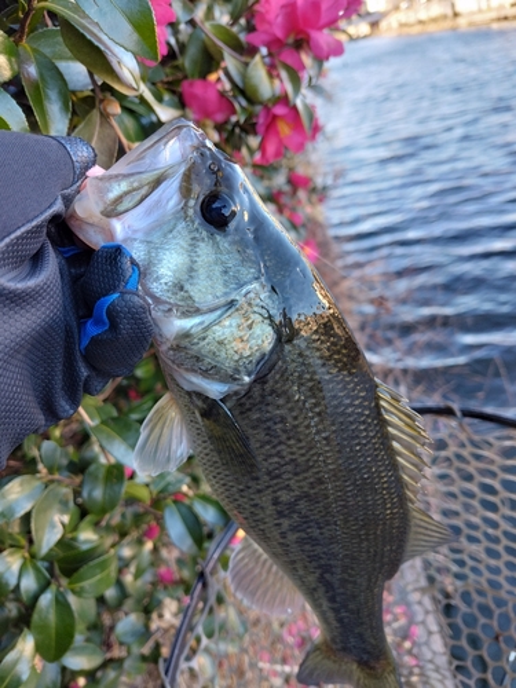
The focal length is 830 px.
What's the biggest dimension of the green leaf at [46, 90] (centimetres)? Roughly is fine. Leave out the unit.
=> 5
I'd like the distance from the camera to the green leaf at [46, 90]. In centimetres, please. Roughly is fine. Leave out the unit.
=> 46
